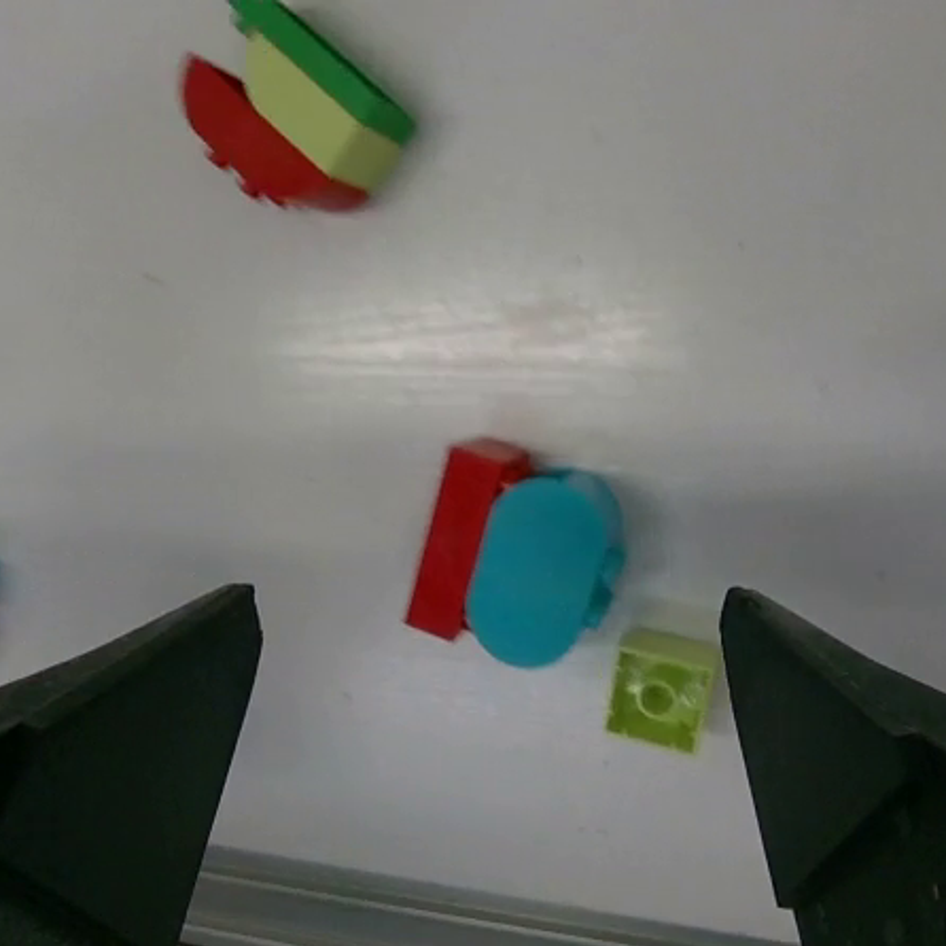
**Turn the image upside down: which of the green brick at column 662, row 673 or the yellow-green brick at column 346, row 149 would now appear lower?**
the yellow-green brick

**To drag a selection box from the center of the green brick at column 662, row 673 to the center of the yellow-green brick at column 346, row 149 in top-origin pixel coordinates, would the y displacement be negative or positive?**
negative

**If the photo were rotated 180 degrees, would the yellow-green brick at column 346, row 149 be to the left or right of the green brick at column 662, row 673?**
right

